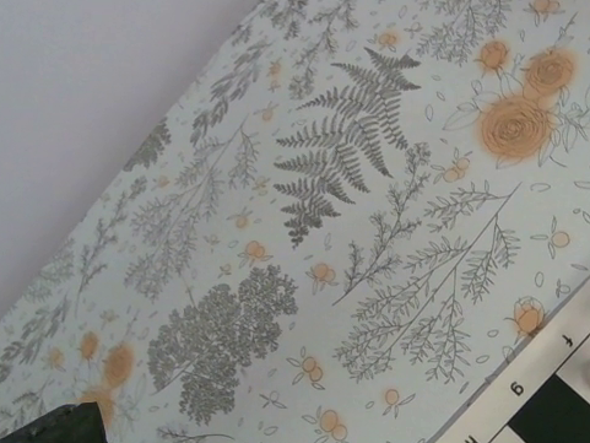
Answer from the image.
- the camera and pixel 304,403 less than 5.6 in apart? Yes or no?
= no
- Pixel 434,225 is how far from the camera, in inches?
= 12.8
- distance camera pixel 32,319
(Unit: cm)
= 47.9
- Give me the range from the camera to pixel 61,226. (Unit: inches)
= 19.5
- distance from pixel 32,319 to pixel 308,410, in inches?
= 11.1
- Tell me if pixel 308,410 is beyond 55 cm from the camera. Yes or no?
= no
